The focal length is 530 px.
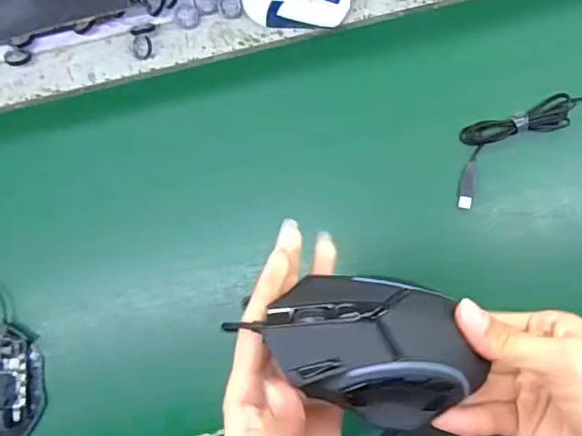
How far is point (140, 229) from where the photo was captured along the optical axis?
66.8 centimetres

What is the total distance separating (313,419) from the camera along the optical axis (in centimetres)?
32.3

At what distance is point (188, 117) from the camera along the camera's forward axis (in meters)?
0.696

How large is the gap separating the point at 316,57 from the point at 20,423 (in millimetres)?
541

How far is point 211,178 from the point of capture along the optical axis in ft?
2.325

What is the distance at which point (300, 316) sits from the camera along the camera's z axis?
269mm

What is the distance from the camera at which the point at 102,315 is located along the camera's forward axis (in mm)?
621

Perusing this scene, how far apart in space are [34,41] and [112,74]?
0.091 m

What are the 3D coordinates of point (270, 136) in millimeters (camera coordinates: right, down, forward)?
(-22, -111, 734)

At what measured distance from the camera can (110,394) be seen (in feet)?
2.019

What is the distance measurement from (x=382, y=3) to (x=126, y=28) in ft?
0.930

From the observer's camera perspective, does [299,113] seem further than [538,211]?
Yes

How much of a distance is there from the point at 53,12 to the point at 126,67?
0.305ft

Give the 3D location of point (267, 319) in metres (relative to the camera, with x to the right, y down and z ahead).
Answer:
(-0.010, 0.053, 0.278)

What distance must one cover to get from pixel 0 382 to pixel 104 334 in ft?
0.348

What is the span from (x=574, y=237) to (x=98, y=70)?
0.556 metres

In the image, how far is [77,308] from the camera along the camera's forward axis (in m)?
0.623

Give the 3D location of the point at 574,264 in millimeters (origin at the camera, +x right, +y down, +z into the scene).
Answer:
(307, 50, 531)

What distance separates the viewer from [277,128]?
73.5cm
